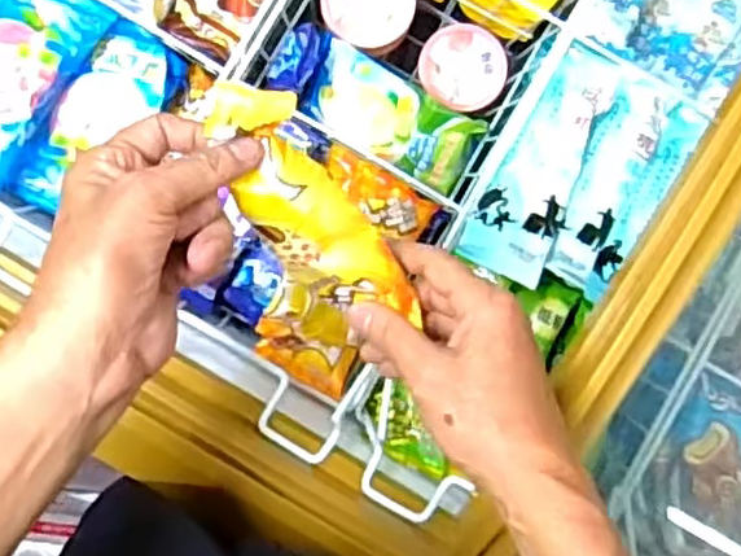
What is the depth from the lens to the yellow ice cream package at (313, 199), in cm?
44.8
